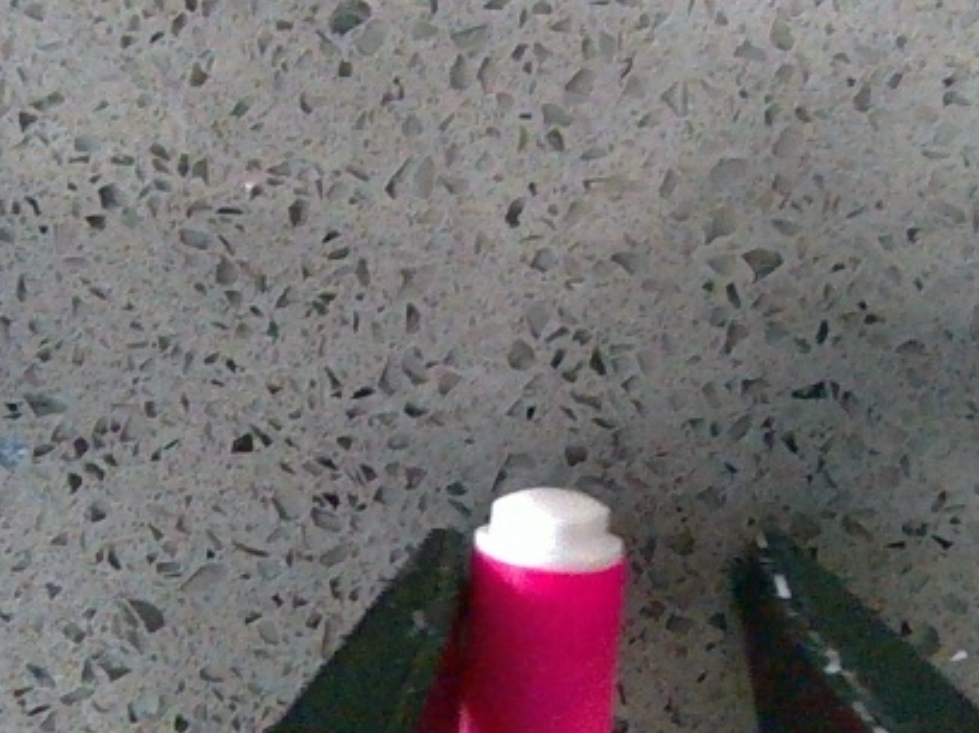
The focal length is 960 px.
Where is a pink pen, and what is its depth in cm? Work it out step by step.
Position in the image: (549, 570)
Opposite edges: (462, 699), (610, 712)
Span in pixels = sqrt((610 - 462)^2 + (712 - 699)^2) = 149 px
Physical span ≈ 1.4 cm
Distance from the camera = focal length * physical span / span in pixels = 960 * 1.4 / 149 = 9.0 cm
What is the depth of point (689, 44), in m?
0.100
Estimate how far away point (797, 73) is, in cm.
10.0
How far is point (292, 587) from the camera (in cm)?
10.5
